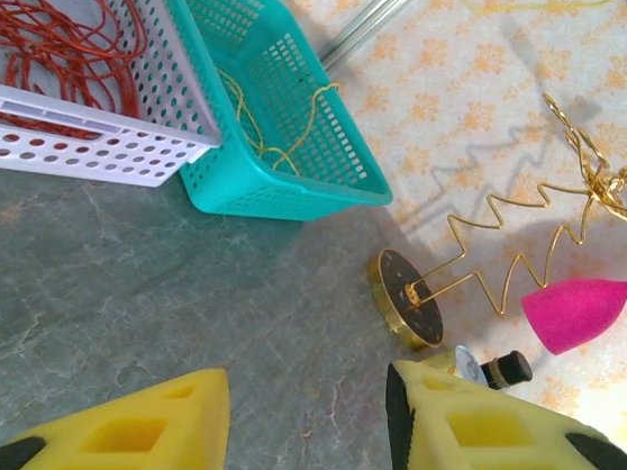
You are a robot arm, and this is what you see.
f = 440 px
Between the spot at (x=227, y=333) and the spot at (x=437, y=106), which is further from where the shot was taken?
the spot at (x=437, y=106)
From this vantage point, how far off is the spot at (x=226, y=25)?
598 millimeters
Estimate the distance between the camera and the spot at (x=180, y=399).
76 millimeters
Tell me how far it is between the spot at (x=226, y=25) and the spot at (x=437, y=106).
372 millimeters
How much distance lies between the spot at (x=506, y=97) and the spot at (x=180, y=399), point to point?
737 millimeters
